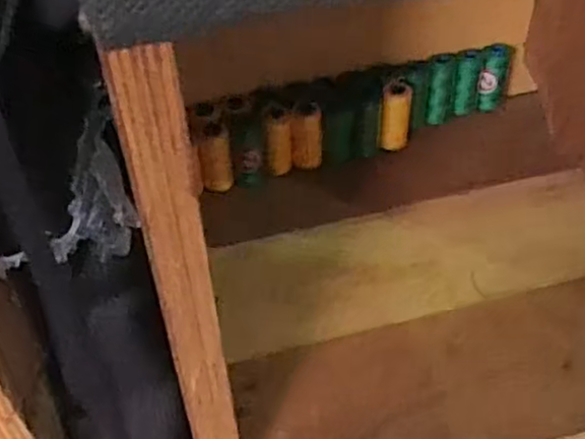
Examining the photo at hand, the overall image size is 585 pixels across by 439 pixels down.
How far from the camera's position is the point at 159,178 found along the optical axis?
25.6cm

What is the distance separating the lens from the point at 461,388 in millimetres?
442

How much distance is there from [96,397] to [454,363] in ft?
0.711

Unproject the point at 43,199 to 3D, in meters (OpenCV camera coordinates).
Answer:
(-0.095, -0.008, 0.276)

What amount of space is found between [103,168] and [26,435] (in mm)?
158

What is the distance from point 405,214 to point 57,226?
0.320 metres

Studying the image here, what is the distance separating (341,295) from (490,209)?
133 millimetres

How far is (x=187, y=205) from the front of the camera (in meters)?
0.267

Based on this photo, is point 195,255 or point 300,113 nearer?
point 195,255

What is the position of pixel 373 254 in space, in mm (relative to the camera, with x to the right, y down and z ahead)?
(58, 25, 525)

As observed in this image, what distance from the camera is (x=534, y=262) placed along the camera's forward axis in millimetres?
504

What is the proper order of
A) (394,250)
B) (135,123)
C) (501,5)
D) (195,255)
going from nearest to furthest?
(135,123), (195,255), (394,250), (501,5)

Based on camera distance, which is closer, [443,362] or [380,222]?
[443,362]

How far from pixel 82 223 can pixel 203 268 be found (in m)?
0.052

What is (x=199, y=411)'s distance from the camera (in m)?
0.353

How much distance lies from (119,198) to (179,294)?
0.052 metres

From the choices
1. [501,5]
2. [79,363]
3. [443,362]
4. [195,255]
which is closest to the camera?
[195,255]

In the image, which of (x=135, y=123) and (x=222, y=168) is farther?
(x=222, y=168)

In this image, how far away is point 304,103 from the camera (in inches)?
22.43

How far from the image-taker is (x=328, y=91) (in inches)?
22.67

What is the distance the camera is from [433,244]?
0.527 meters

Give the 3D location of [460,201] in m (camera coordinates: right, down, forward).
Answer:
(0.128, -0.014, 0.555)

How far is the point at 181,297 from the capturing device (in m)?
0.298
